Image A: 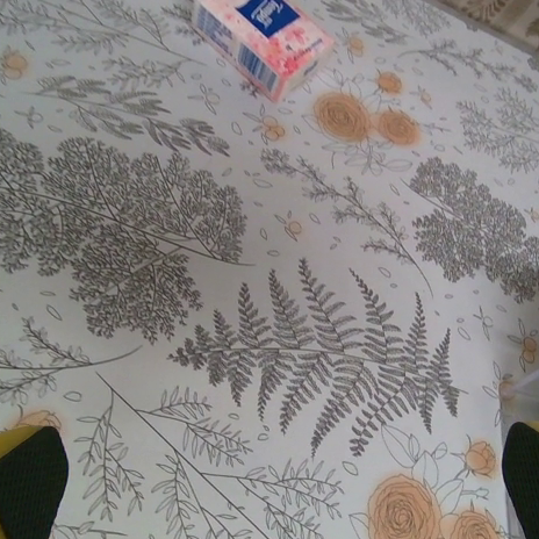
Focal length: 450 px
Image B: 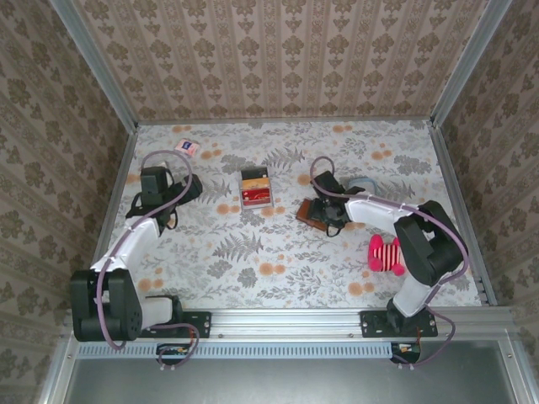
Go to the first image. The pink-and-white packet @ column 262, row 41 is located 24.4 centimeters from the end effector's fingertips.
